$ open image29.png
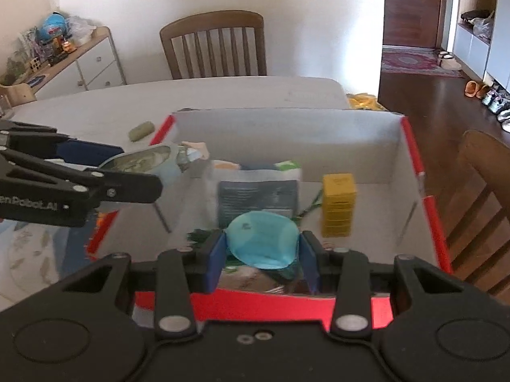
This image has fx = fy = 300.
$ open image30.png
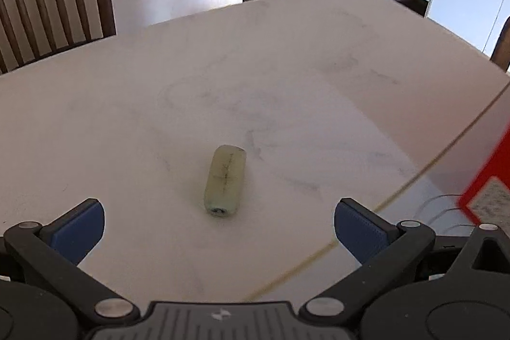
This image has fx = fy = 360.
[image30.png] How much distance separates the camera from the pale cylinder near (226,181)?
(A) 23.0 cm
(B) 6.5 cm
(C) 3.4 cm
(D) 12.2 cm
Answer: A
